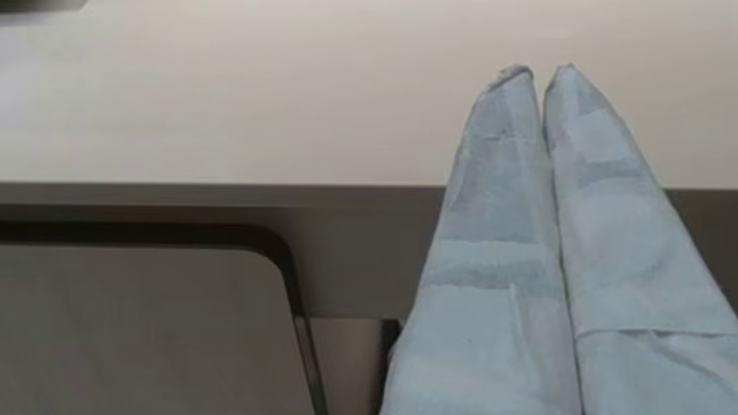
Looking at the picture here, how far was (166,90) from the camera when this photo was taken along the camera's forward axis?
0.45 m

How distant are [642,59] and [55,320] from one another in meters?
0.32

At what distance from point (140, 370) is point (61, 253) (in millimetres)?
92

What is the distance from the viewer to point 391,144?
40.3 cm

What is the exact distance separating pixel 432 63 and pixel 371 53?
0.109 ft

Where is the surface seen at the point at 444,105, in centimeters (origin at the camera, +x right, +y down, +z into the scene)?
(3.7, -4.9, 42.1)

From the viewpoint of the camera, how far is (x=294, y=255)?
43.0cm

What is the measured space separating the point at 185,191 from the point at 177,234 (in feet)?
0.10

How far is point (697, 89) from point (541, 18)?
9.8 centimetres

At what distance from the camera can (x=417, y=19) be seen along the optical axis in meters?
0.48

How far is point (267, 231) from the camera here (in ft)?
1.37

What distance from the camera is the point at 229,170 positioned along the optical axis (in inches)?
15.74

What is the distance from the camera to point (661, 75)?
0.42 meters

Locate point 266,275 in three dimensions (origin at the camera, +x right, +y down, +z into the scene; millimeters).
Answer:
(-46, 31, 424)

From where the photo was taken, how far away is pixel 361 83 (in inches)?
17.29

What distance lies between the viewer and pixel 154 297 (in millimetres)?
447

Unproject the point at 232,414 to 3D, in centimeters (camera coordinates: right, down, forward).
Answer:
(-7.4, 11.5, 51.6)

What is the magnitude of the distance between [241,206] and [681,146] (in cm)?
20.0
